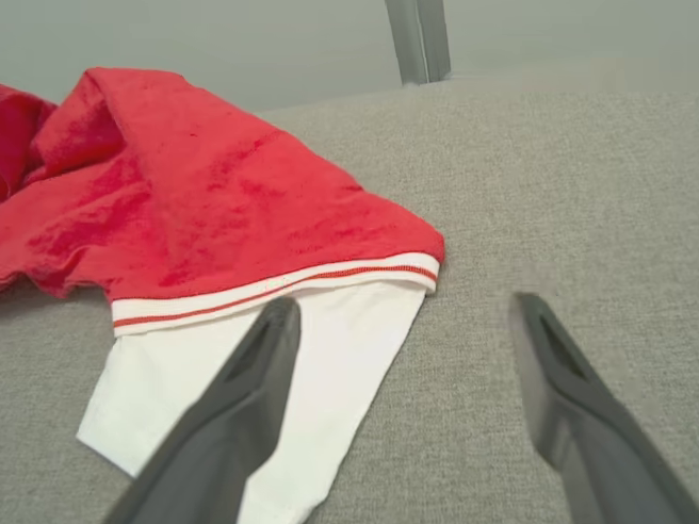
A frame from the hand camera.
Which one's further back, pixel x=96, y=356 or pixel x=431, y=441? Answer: pixel x=96, y=356
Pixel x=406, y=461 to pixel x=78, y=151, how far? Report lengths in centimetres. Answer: 30.9cm
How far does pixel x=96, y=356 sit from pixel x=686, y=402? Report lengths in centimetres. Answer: 25.8cm
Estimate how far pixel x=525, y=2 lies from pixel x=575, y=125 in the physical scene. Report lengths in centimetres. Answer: 44.7cm
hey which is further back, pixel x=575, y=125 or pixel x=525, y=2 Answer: pixel x=525, y=2
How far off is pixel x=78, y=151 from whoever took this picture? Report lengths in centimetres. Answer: 36.6cm
